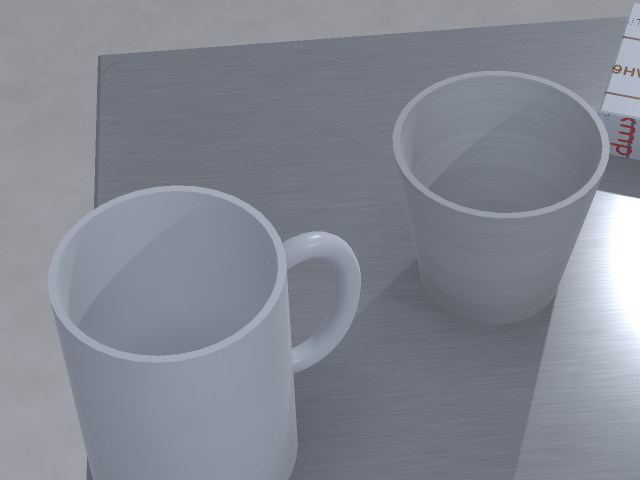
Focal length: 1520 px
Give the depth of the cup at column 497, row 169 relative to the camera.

27.0 inches.

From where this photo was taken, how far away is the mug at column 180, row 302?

24.4 inches.

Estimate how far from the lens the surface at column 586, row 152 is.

25.4 inches.

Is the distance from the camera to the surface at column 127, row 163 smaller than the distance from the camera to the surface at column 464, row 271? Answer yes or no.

No.

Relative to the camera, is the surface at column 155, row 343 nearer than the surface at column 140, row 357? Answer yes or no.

No.

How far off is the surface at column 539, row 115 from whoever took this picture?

26.1 inches.

